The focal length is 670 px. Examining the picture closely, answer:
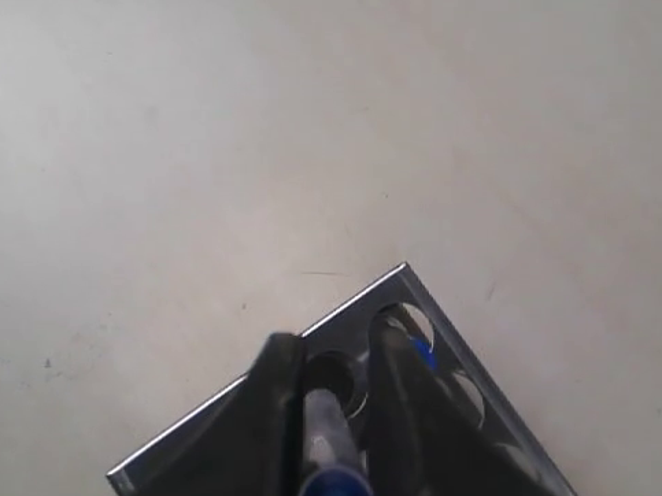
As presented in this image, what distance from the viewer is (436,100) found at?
12.73 inches

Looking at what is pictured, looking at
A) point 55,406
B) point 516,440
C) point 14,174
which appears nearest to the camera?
point 516,440

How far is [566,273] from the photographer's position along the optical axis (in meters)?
0.308

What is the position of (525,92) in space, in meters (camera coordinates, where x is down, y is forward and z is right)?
(-0.076, 0.326, 0.095)

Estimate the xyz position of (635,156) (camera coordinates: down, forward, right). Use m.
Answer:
(-0.044, 0.321, 0.146)

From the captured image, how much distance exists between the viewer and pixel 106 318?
0.292 m

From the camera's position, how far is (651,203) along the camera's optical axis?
1.038 ft

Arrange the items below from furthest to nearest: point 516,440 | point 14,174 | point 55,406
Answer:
point 14,174 → point 55,406 → point 516,440

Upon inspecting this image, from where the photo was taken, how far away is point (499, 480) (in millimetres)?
75

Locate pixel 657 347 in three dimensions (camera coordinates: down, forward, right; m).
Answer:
(0.044, 0.302, 0.144)

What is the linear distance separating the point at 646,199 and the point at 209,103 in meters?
0.211

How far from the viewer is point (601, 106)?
32.6 centimetres

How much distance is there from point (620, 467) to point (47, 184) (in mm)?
276

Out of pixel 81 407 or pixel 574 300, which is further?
pixel 574 300

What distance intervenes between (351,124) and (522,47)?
96mm

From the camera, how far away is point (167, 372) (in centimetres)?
28.8

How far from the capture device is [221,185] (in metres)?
0.308

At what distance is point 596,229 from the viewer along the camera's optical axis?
31.3cm

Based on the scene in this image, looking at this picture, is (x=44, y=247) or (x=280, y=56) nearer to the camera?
(x=44, y=247)

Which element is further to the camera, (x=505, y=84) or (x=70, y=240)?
(x=505, y=84)

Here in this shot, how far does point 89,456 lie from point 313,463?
20.5cm

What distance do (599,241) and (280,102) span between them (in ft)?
0.533

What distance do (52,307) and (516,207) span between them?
210mm
